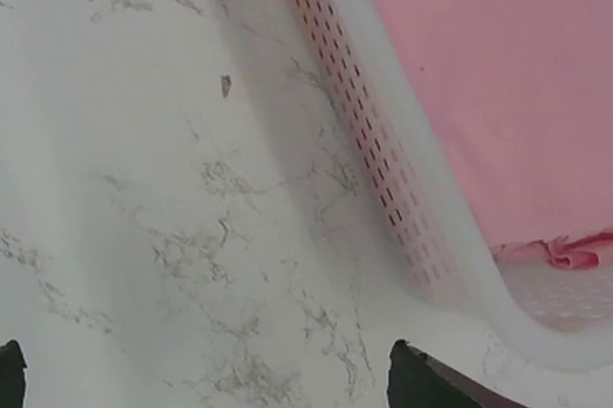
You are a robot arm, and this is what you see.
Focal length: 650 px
Q: Between saying the cloth at (562, 10) is on the photo's right and saying it is on the photo's left, which is accurate, the first or the second?
A: The first
Q: If the image is split into two equal columns numbered 0 and 1 from the left, which holds the cloth at (562, 10), column 1 or column 0?
A: Column 1
